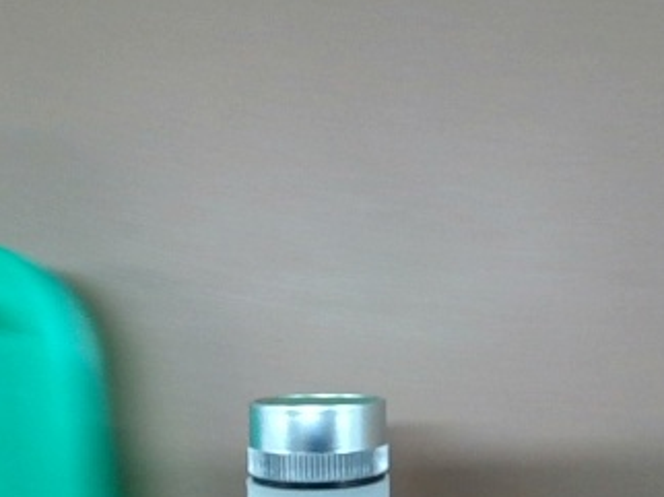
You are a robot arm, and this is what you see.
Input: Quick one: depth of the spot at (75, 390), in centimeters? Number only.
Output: 21.2
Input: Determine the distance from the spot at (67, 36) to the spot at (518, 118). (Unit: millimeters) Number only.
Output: 142
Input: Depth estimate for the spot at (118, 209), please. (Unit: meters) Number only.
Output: 0.250
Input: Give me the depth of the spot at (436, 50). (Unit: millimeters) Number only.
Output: 248
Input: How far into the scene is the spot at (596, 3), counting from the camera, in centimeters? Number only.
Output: 24.5
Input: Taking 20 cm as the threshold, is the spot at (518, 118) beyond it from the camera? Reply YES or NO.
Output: YES.
